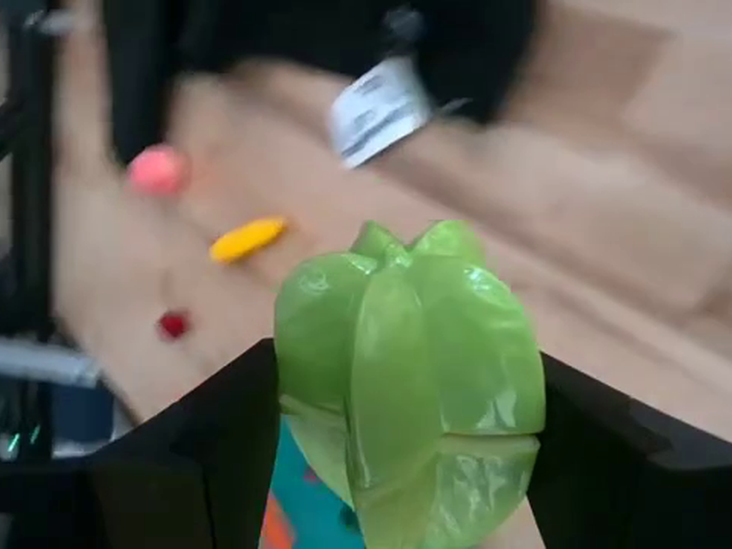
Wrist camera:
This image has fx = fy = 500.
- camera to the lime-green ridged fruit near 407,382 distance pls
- 8.7 centimeters
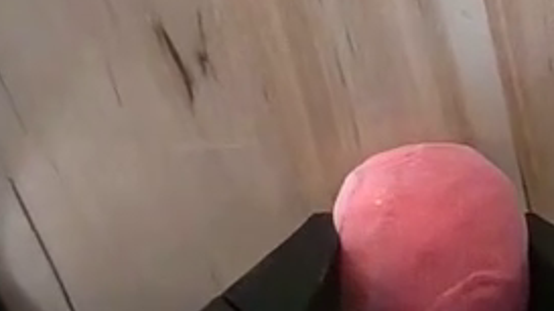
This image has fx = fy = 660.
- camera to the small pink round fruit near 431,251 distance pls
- 9.2 centimeters
